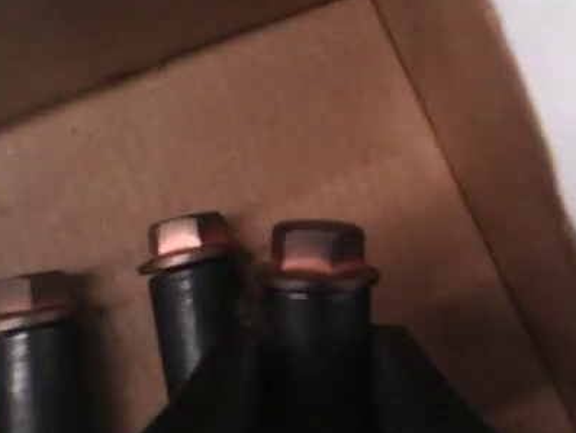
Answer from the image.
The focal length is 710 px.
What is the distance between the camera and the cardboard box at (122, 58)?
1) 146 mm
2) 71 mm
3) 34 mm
1
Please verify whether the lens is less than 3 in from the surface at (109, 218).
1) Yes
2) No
2
